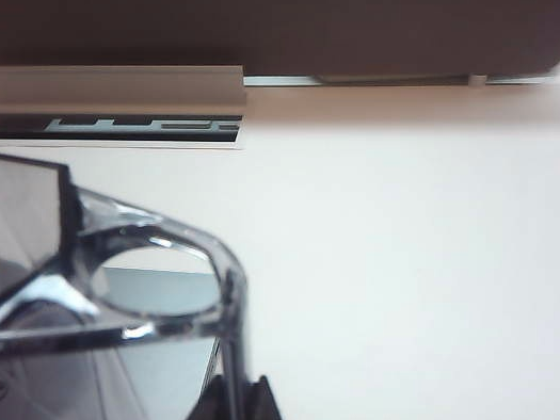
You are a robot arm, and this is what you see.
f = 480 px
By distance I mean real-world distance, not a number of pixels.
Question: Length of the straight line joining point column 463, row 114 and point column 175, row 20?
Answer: ~38.9 centimetres

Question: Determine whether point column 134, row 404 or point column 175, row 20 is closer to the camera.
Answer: point column 134, row 404

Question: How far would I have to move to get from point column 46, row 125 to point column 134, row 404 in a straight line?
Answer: ~45.6 centimetres

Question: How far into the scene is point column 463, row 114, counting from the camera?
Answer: ~62.0 centimetres

